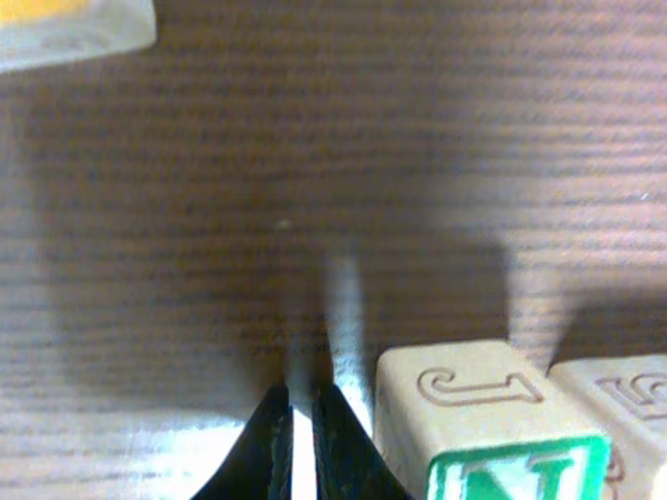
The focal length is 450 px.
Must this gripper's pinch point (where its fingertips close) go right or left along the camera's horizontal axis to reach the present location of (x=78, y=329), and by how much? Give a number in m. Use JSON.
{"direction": "left", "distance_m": 0.041}

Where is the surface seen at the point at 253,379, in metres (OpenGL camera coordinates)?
(-0.017, -0.027, -0.093)

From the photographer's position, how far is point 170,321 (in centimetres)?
8.6

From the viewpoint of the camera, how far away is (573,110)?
0.09m

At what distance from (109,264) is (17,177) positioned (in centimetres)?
2.1

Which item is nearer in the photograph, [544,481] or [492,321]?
[544,481]

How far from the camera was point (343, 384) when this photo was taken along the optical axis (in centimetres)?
9.7

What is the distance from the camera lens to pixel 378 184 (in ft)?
0.28

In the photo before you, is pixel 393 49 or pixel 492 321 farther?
pixel 492 321

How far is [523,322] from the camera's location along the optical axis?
3.93 inches

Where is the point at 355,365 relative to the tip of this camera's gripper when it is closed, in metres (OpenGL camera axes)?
(0.013, 0.009, -0.001)

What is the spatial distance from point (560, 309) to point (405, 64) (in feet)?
0.20

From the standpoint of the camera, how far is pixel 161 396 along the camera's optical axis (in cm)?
9.0

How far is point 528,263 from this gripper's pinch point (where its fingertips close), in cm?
5.7

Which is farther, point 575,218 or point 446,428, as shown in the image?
point 575,218

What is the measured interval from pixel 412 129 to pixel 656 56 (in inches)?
1.87

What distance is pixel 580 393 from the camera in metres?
0.10

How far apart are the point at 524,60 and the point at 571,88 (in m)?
0.01

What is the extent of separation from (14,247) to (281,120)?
53 millimetres

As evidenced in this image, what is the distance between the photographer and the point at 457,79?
0.268 ft

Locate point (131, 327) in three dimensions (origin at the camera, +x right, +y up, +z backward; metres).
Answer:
(-0.039, -0.015, -0.085)

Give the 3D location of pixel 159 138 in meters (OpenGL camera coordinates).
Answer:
(-0.030, 0.019, -0.076)

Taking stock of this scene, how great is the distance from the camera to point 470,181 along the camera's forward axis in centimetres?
8.8
